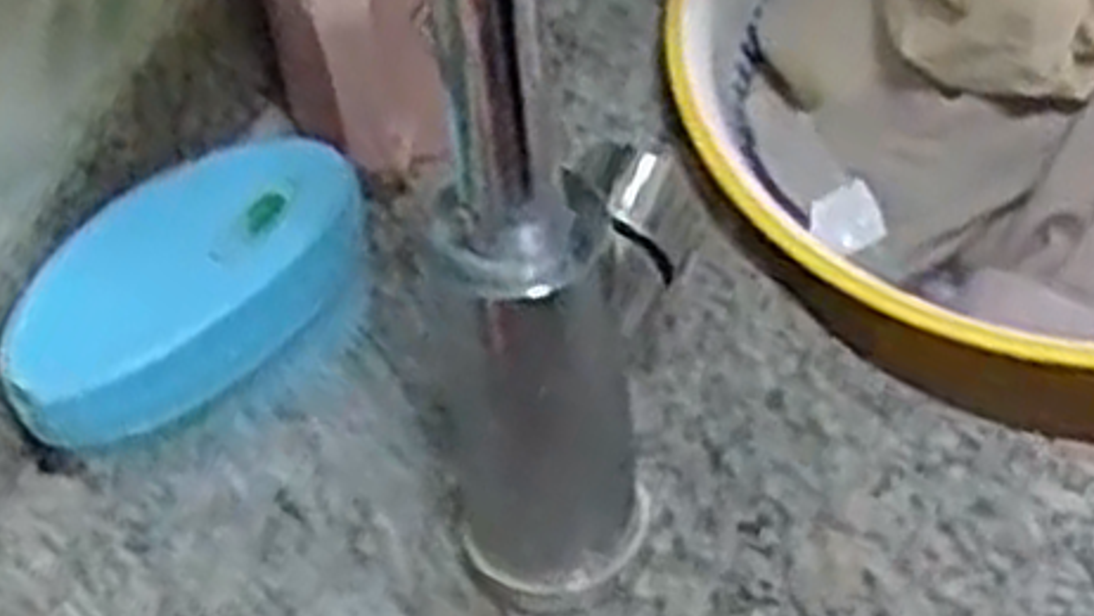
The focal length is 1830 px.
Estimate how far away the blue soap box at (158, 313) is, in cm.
52.7
